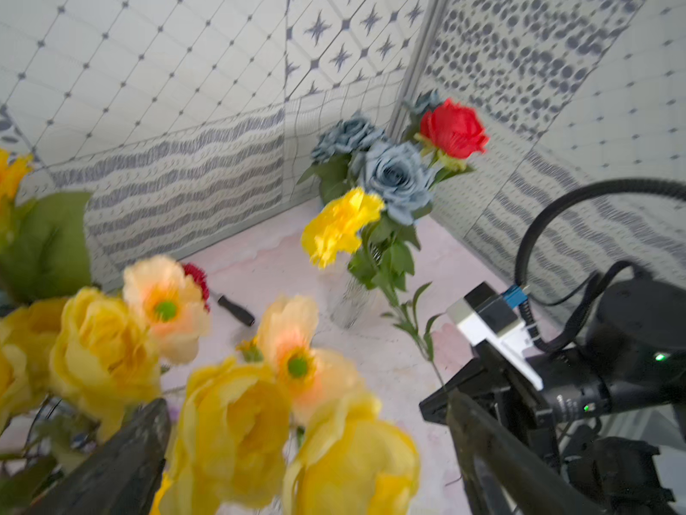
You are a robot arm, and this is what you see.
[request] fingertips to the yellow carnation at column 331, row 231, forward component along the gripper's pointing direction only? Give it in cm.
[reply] The yellow carnation at column 331, row 231: 15.2 centimeters.
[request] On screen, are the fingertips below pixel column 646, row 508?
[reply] No.
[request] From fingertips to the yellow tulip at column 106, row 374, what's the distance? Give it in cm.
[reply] The fingertips are 9.6 centimeters from the yellow tulip at column 106, row 374.
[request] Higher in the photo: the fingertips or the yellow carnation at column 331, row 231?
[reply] The yellow carnation at column 331, row 231 is higher in the photo.
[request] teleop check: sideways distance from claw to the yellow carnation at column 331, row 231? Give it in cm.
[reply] Approximately 1.7 centimeters to the right.
